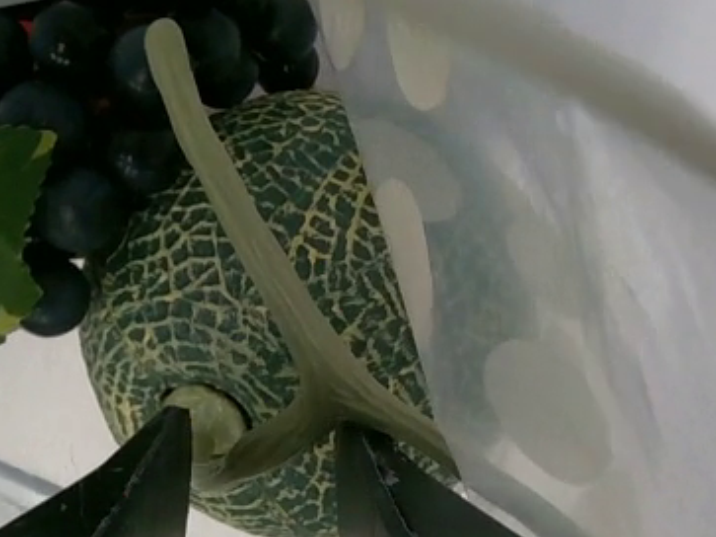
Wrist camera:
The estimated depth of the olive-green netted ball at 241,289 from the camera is 148 millimetres.
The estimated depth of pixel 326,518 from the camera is 160 millimetres.
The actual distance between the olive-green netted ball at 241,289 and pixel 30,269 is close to 44 millimetres.
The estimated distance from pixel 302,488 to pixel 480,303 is 133 millimetres.
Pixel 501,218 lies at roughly 270 millimetres from the camera.
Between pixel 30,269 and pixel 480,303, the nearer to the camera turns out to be pixel 30,269.
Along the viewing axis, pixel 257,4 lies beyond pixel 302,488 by 33 millimetres.
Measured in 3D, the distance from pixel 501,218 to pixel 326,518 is 141 millimetres.
